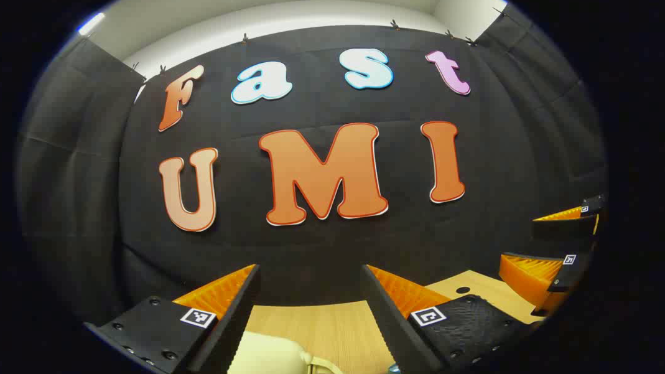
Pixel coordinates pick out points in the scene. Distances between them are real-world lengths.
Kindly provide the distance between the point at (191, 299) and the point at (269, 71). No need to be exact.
0.72 metres

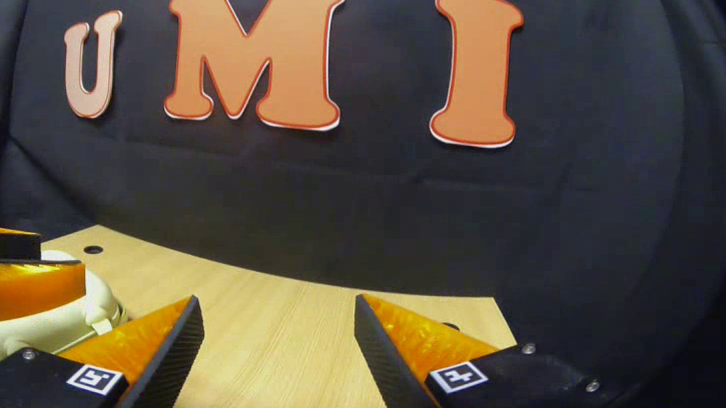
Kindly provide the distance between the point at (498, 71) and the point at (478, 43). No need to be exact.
0.06 metres

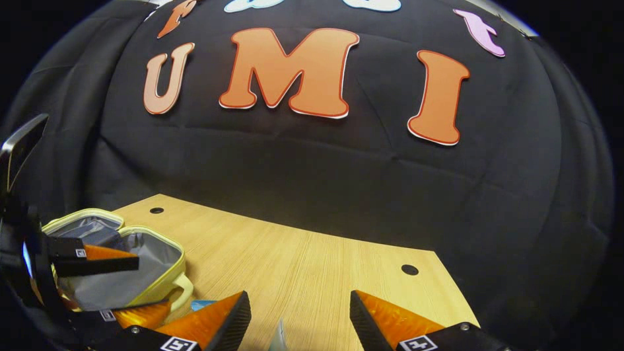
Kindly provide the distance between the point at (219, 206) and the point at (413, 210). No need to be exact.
0.61 metres

